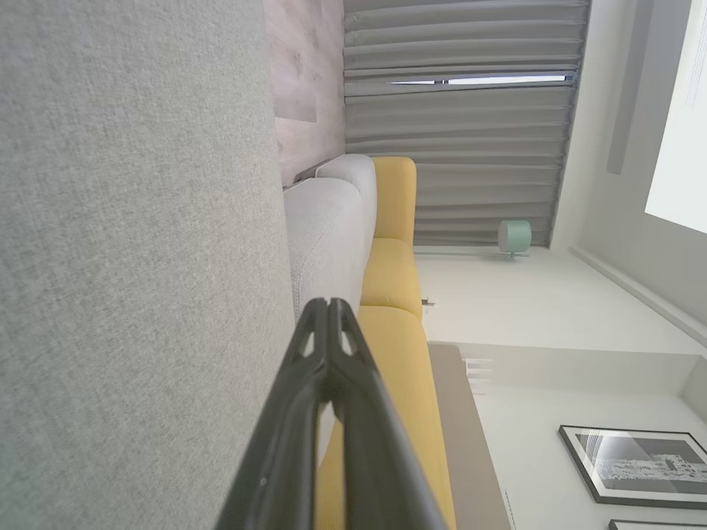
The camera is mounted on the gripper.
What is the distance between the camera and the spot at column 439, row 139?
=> 11.4 feet
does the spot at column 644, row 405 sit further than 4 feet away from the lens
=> yep
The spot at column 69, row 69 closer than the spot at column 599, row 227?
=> yep
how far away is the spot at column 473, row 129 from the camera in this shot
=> 11.2 feet
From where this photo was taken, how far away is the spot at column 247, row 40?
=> 0.9 feet
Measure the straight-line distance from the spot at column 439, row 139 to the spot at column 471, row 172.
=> 1.4 feet
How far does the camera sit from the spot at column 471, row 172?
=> 11.6 feet
